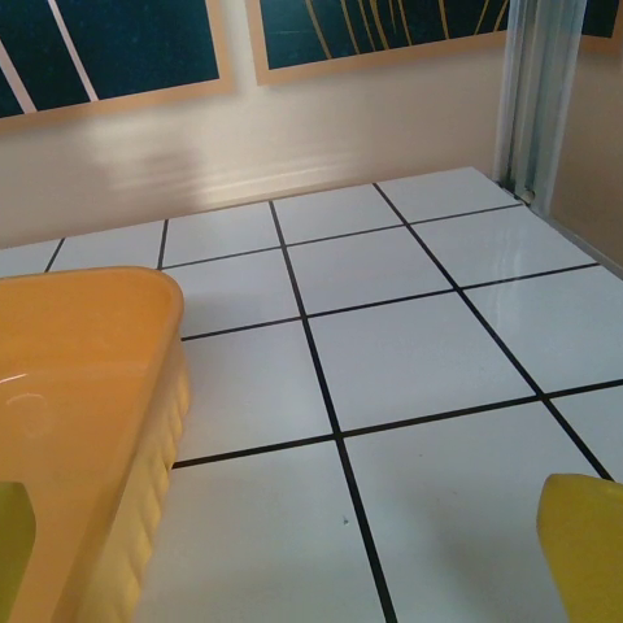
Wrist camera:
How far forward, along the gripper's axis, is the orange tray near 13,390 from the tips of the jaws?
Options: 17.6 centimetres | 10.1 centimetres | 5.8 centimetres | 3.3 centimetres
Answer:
17.6 centimetres
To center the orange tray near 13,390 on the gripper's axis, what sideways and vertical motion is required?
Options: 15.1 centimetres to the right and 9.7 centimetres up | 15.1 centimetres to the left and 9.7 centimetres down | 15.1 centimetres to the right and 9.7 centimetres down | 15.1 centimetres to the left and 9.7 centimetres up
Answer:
15.1 centimetres to the left and 9.7 centimetres down
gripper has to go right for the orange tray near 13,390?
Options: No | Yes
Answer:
No
